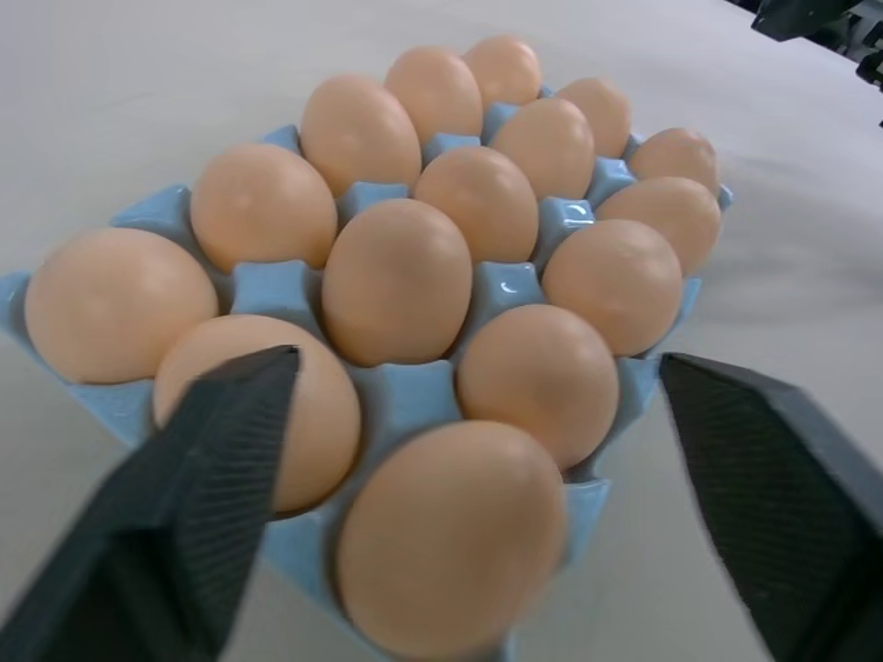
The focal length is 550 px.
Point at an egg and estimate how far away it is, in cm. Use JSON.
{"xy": [117, 293], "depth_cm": 11.0}
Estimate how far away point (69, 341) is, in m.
0.109
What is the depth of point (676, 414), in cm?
9.8
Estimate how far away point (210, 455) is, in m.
0.063
